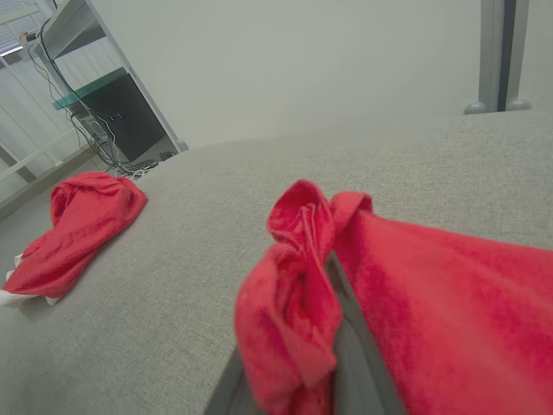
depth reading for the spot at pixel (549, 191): 158 millimeters
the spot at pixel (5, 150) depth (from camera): 2379 millimeters
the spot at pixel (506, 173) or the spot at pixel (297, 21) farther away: The spot at pixel (297, 21)
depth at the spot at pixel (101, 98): 1880 millimeters
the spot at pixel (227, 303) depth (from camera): 191 millimeters
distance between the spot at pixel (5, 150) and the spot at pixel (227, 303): 3078 millimeters
